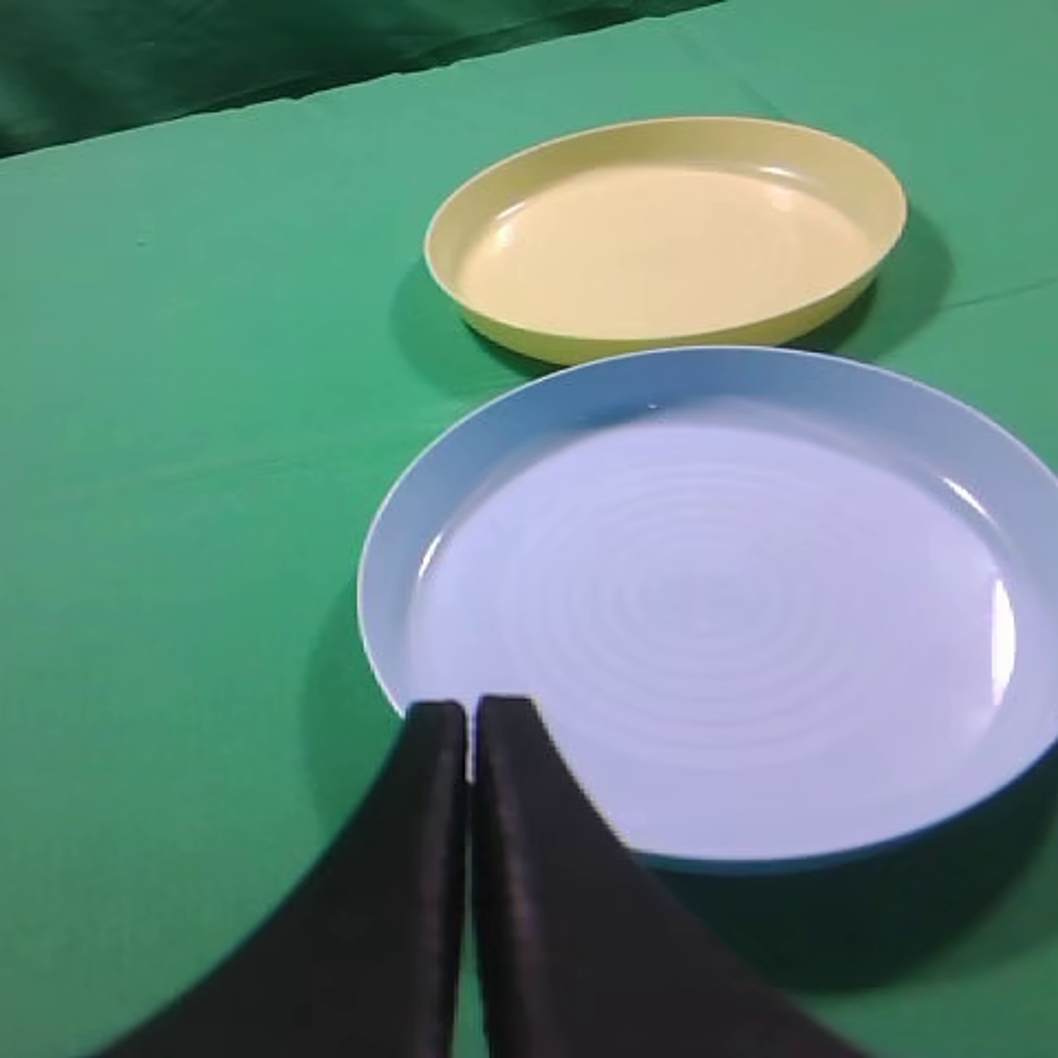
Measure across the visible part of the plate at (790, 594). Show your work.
True size ≈ 19.1 cm
Opposite edges: (458, 424), (1030, 763)
Size in the image = √((1030 − 458)² + (763 − 424)²) = 665 px
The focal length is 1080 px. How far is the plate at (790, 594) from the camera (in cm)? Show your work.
Distance = focal length × true size / size in the image = 1080 × 19.1 / 665 = 31.0 cm
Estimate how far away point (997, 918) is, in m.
0.24
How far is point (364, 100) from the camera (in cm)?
67.5
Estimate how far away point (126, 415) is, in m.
0.44
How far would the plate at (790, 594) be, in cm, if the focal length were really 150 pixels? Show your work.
Distance = focal length × true size / size in the image = 150 × 19.1 / 665 = 4.3 cm
